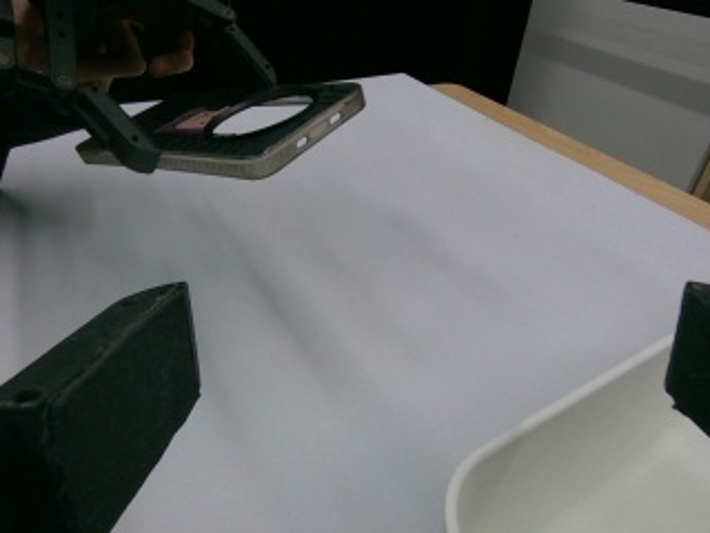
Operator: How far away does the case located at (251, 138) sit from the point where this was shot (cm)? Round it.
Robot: 21 centimeters
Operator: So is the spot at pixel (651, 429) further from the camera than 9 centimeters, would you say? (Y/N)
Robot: Y
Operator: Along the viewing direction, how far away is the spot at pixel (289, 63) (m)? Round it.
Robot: 1.16 meters
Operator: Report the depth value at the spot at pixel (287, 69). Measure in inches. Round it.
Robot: 46 inches
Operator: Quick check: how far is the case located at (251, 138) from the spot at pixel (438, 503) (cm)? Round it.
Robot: 17 centimeters
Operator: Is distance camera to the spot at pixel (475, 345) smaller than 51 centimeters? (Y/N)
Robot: Y
